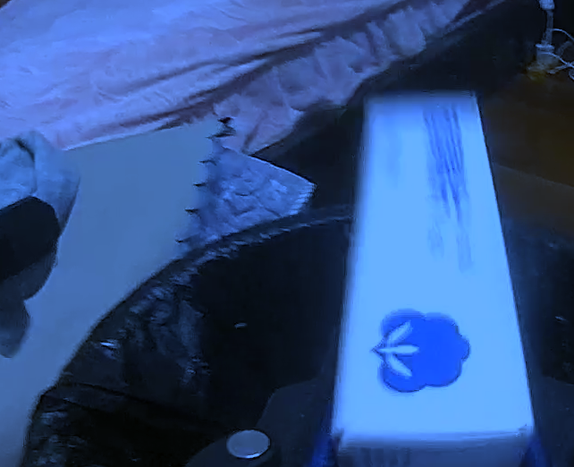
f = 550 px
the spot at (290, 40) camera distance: 99.3 cm.
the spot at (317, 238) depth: 36.4 cm.
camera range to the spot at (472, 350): 8.5 cm.
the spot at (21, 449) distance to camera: 30.0 cm.
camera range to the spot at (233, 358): 37.3 cm.
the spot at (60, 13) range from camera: 144.8 cm.
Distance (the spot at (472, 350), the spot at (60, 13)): 167.5 cm.
